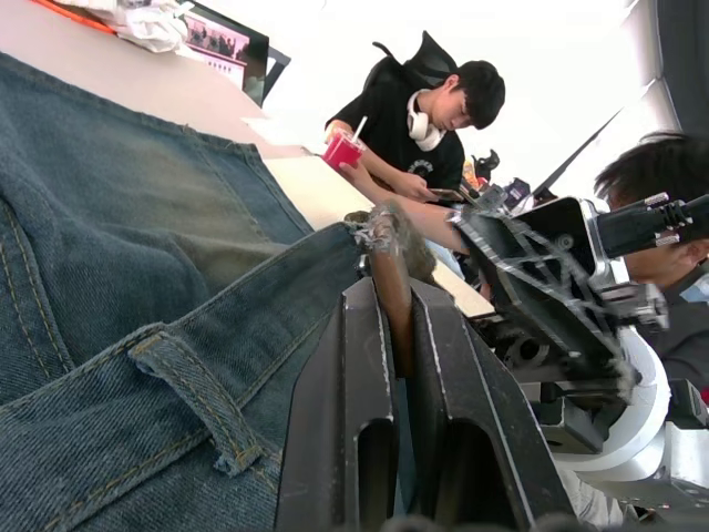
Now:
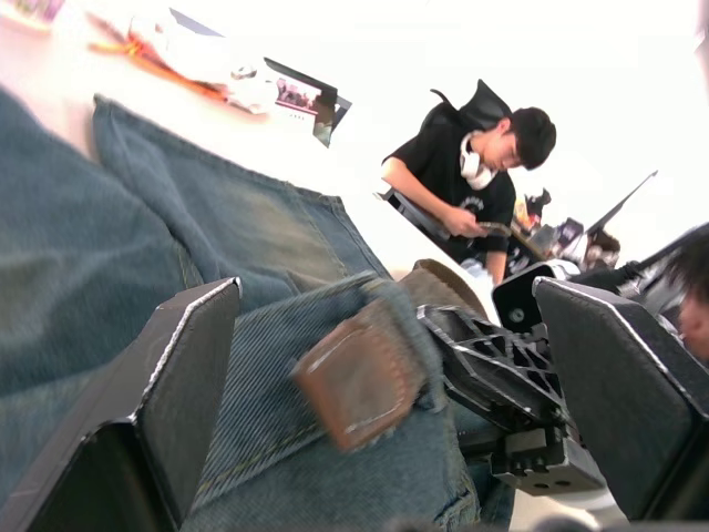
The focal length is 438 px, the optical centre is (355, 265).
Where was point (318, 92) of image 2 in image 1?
[246, 40]
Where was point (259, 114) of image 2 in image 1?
[163, 54]
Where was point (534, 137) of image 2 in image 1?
[483, 93]
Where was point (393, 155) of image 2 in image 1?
[337, 117]
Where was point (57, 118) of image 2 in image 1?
out of view
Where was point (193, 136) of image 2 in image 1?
[57, 68]
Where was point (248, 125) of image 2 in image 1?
[147, 65]
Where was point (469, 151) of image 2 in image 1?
[416, 110]
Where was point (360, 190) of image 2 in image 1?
[290, 144]
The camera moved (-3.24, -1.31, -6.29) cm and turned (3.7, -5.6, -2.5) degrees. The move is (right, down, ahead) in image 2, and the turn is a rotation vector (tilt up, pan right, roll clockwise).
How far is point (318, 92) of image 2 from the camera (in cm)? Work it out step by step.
Match in image 1: (246, 40)
Lens distortion: small
Without the rotation = (246, 40) rotated by (-3.7, 5.6, 2.5) degrees = (302, 75)
Shift in y = 75 − 92 = -17 px
Pixels from centre = 75 − 265 = -190 px
Depth = (focal length × move down − pixels from centre × move ahead) ÷ shift = (438 × (-1.31) − (-190) × (-6.29)) ÷ (-17) = (-573.78 − 1195.1) ÷ (-17) = -1768.88 ÷ (-17) = 104.1 cm
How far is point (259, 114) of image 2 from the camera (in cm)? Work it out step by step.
Match in image 1: (163, 54)
Lens distortion: small
Without the rotation = (163, 54) rotated by (-3.7, 5.6, 2.5) degrees = (225, 88)
Shift in x = 225 − 259 = -34 px
Pixels from centre = 225 − 355 = -130 px
Depth = (focal length × move right − pixels from centre × move ahead) ÷ shift = (438 × (-3.24) − (-130) × (-6.29)) ÷ (-34) = (-1419.12 − 817.7) ÷ (-34) = -2236.82 ÷ (-34) = 65.8 cm
